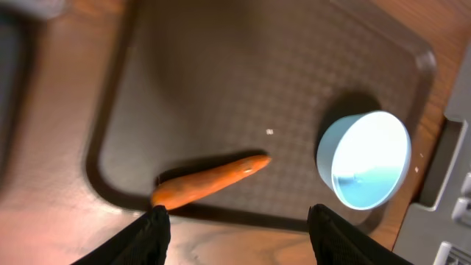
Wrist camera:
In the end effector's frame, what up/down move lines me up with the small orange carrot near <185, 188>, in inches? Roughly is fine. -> down 3 inches
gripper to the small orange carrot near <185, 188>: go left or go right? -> left
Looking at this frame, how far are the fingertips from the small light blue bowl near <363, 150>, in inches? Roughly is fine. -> 11 inches
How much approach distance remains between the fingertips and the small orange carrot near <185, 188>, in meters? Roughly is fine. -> 0.11 meters
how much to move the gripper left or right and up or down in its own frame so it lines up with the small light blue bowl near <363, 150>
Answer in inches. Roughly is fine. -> right 7 inches and down 4 inches
